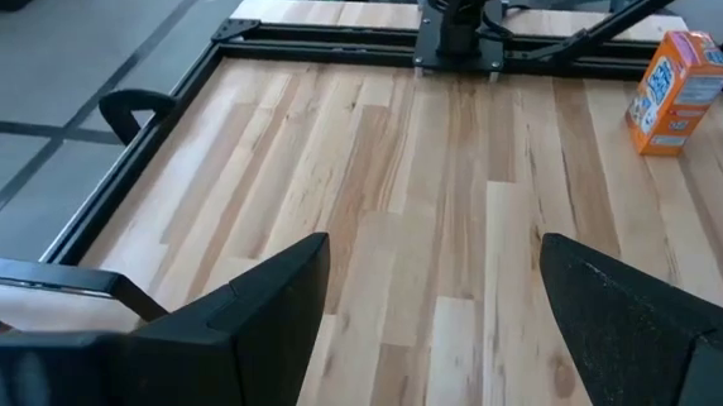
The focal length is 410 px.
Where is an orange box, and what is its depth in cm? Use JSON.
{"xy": [688, 72], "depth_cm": 39.7}
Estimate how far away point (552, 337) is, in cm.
35.4
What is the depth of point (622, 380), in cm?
7.4
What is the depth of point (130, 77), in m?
2.116
